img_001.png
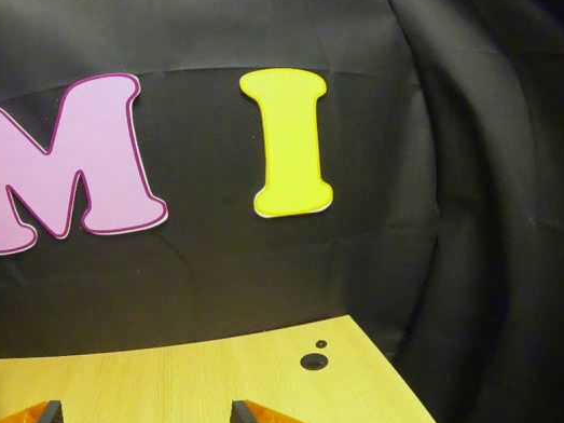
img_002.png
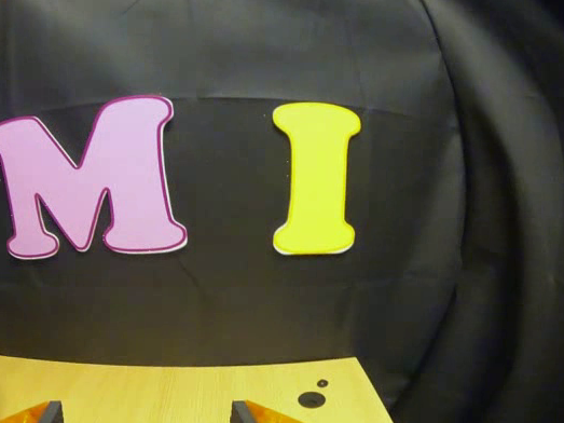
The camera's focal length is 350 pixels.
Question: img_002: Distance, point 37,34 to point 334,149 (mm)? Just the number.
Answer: 574

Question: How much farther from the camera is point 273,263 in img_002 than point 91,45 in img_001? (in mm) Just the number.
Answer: 164

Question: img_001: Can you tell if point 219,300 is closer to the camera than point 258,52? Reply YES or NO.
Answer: NO

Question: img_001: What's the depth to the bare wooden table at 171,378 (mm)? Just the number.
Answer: 535

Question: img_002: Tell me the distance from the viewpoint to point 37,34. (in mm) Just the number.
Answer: 447

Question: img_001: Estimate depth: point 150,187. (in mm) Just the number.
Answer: 530

